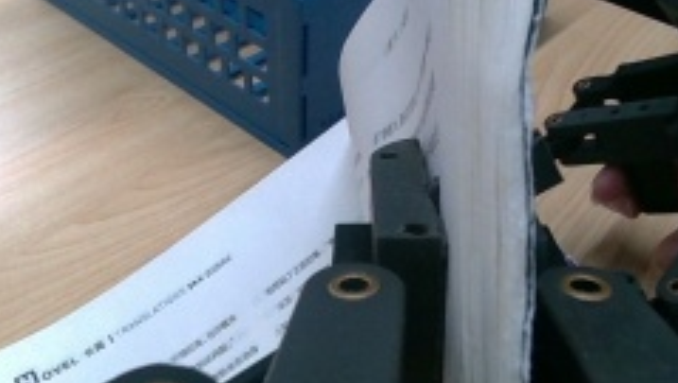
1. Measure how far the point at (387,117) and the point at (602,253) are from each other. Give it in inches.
Somewhere around 7 in.
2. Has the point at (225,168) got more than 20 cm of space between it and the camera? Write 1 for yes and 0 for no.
1
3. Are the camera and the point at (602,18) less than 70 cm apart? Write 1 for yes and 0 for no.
1
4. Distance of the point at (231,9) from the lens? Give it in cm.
Maybe 29 cm.
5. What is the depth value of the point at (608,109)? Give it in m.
It's about 0.21 m away.
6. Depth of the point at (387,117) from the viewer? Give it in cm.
14 cm from the camera.
